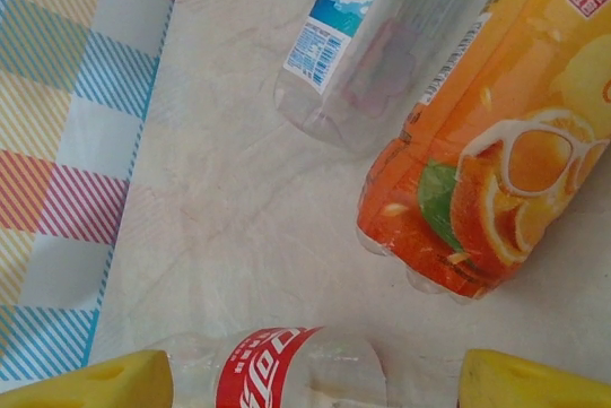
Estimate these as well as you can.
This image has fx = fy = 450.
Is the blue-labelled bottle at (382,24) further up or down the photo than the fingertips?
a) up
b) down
a
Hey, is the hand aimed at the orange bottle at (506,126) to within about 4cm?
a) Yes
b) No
b
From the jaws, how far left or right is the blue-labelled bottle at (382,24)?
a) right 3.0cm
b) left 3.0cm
a
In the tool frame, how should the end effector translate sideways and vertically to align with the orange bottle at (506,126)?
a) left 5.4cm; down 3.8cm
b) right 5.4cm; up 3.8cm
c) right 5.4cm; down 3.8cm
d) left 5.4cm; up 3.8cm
b
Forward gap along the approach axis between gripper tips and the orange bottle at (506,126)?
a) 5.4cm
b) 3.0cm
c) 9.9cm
a
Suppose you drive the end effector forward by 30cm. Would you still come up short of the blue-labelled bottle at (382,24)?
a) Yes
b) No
b
